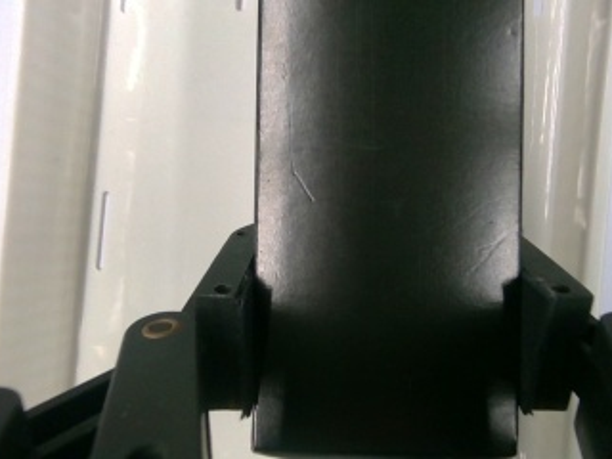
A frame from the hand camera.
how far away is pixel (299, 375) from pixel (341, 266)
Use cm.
The distance is about 2.3 cm.
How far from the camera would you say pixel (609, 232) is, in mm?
It's roughly 147 mm from the lens.
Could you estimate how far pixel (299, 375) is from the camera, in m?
It's about 0.081 m away.
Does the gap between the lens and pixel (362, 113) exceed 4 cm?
yep
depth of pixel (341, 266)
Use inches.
Maybe 3.2 in.
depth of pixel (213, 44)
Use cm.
The camera is 17.9 cm from pixel (213, 44).
